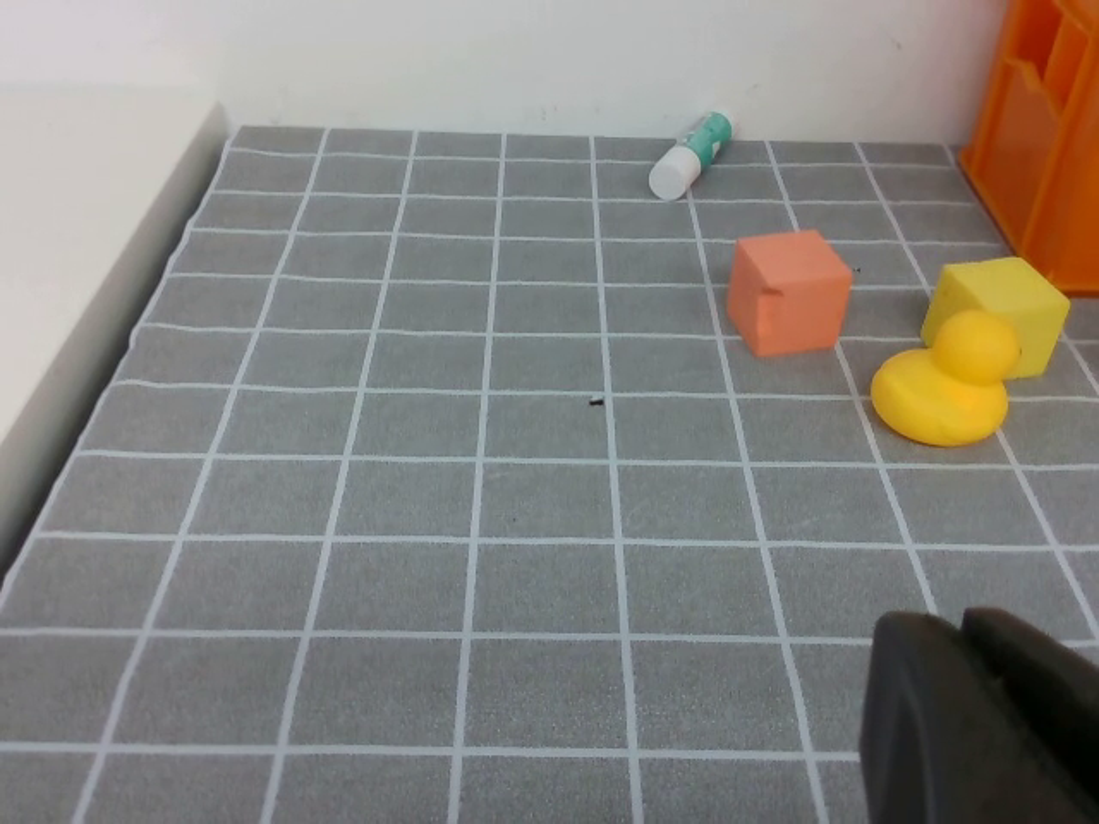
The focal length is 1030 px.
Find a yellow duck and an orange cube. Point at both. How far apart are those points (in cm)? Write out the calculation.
Yellow duck: pixel (940, 393), depth ≈ 38.2 cm
Orange cube: pixel (787, 282), depth ≈ 40.8 cm
Difference across the image ≈ 6.7 cm
Depth difference = 40.8 - 38.2 = 2.6 cm
Distance = √(difference across the image² + depth difference²) = √(6.7² + 2.6²) = 7.2 cm
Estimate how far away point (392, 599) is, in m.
0.329
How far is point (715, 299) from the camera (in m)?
0.463
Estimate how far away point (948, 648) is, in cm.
10.0
